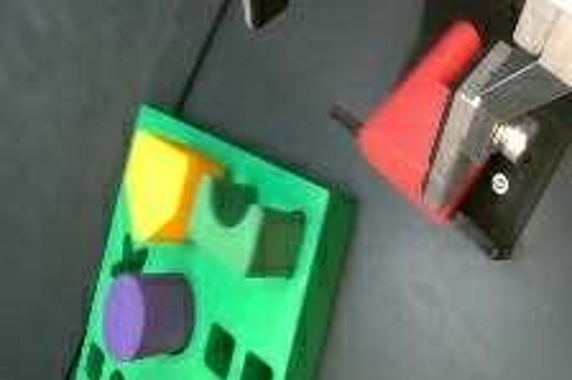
(1) How long is the purple peg, measured along its longest visible side in cm? Roughly is fine.
Solution: approximately 6 centimetres
(2) distance camera the purple peg
Give it in cm. Roughly is fine.
Solution: approximately 29 centimetres
(3) Tell me how far into the scene the board sits, measured from the camera. Give it in cm. Roughly is fine.
Solution: approximately 30 centimetres
